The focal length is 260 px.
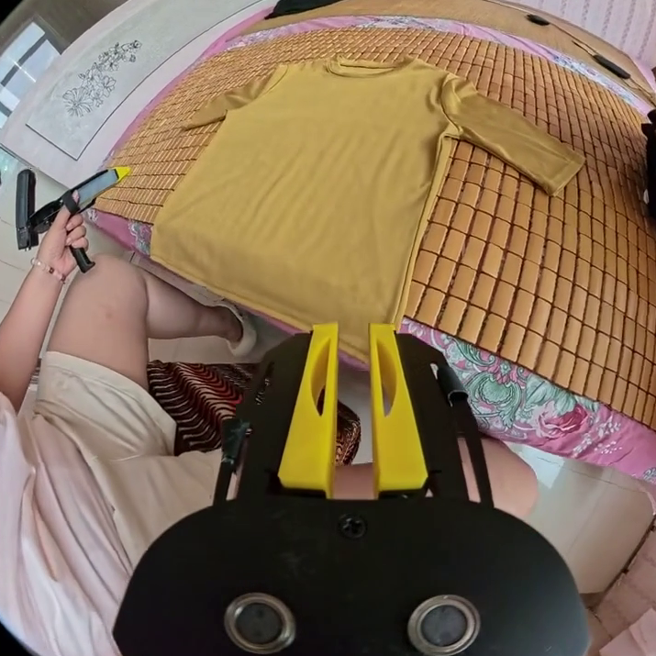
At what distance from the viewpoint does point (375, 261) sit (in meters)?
0.304

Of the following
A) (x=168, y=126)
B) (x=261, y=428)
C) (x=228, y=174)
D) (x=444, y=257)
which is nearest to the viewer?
(x=261, y=428)

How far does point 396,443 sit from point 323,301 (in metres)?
0.264

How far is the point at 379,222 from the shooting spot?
0.313 meters

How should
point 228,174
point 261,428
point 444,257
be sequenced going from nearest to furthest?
point 261,428 → point 444,257 → point 228,174

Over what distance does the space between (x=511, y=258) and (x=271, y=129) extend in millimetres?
486

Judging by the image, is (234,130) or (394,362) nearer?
(394,362)

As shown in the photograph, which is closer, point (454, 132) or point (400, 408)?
point (400, 408)

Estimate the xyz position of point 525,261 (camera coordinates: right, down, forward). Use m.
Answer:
(0.242, -0.083, 0.254)

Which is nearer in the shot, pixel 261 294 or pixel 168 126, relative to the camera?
pixel 261 294

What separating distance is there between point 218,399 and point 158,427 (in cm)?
12.8

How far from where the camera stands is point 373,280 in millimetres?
300

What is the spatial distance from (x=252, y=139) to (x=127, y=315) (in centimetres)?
41.9

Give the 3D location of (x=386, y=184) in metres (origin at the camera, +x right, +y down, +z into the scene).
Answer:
(0.079, -0.200, 0.321)

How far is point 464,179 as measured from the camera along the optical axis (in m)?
0.293

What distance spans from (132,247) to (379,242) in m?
0.616

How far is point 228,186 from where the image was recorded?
1.327ft

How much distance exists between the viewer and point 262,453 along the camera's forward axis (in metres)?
0.066

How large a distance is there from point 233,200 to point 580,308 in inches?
21.19

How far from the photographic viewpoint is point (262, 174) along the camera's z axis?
388 millimetres

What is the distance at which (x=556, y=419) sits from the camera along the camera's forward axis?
22.6 centimetres

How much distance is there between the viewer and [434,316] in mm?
276

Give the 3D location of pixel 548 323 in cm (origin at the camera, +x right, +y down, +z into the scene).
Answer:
(25.8, -0.4, 23.4)
